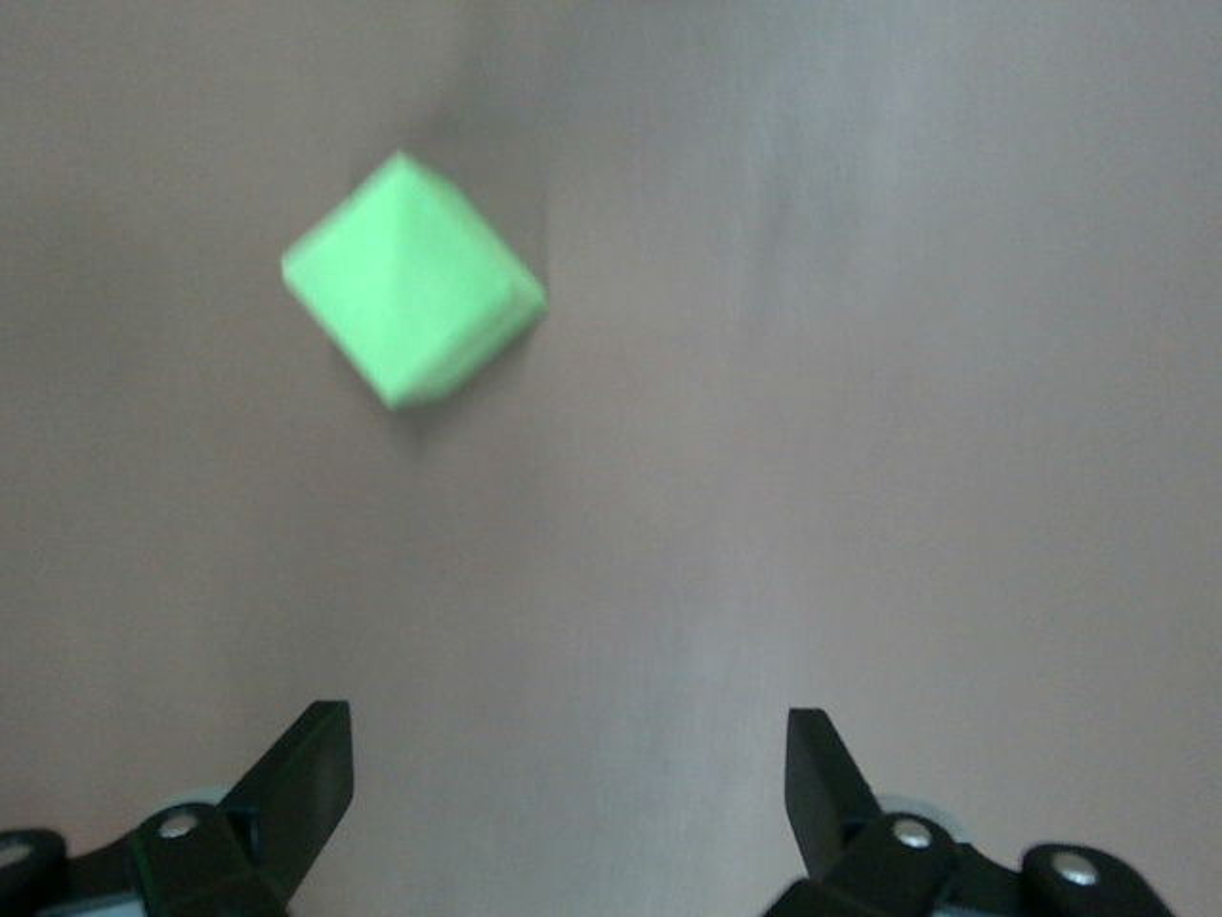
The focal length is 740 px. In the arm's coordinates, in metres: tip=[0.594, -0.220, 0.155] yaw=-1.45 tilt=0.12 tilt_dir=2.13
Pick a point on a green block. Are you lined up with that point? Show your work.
Green block: pixel (417, 291)
Going straight down, the gripper lands at: (632, 559)
Gap right in the image ~ -0.067 m
Gap up in the image ~ 0.110 m
Image right, in the arm's axes = (cos(yaw), sin(yaw)) = (cos(-1.45), sin(-1.45)) = (0.121, -0.993)
Image up, in the arm's axes = (-sin(yaw), cos(yaw)) = (0.993, 0.121)
Move = gap right * image right + gap up * image up = -0.067 * (0.121, -0.993) + 0.110 * (0.993, 0.121) = (0.101, 0.080) m
Goal = tip + move = (0.594, -0.220) + (0.101, 0.080) = (0.695, -0.140) m
Length of the move = sqrt(0.101**2 + 0.080**2) = 0.129 m
Lined up (within 0.02 m)? 0.129 >= 0.02, so no
